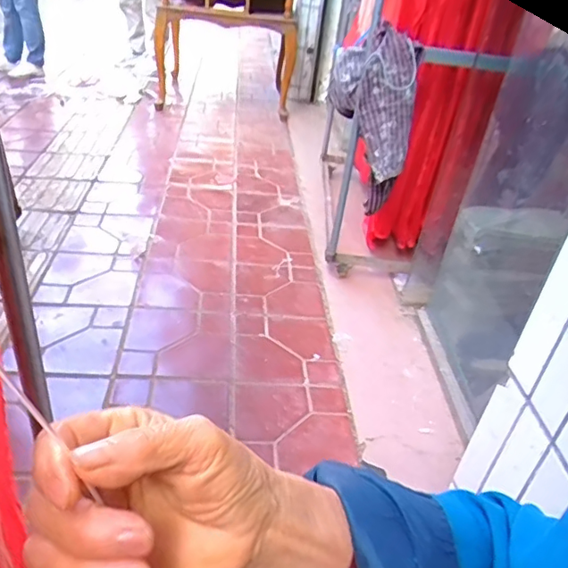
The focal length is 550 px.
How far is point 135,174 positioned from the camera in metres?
2.716

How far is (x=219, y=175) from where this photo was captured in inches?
105.42

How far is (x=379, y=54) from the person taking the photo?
1586 mm

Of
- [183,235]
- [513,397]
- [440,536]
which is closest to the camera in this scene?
[440,536]

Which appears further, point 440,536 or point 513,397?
point 513,397

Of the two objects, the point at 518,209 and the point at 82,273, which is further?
the point at 82,273

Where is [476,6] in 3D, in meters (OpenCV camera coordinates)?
(0.588, -0.848, 1.680)

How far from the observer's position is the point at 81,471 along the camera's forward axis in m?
0.195

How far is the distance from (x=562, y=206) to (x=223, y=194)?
1.478 metres

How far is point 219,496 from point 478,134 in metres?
1.662

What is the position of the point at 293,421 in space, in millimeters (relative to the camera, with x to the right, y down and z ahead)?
(23, 340, 1363)

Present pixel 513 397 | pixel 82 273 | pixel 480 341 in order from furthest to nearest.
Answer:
pixel 82 273
pixel 480 341
pixel 513 397

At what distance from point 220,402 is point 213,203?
1171mm

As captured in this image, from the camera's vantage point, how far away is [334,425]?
1.368 metres

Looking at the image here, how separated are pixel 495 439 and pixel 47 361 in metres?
1.159

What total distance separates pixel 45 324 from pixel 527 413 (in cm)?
138.3

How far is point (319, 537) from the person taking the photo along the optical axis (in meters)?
0.280

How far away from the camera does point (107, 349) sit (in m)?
1.511

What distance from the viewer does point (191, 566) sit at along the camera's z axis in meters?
0.240

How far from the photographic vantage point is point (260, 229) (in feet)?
7.520

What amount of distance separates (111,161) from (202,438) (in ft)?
9.044

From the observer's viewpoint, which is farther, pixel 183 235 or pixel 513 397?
pixel 183 235

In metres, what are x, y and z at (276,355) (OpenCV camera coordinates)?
(-0.022, 0.204, 1.563)
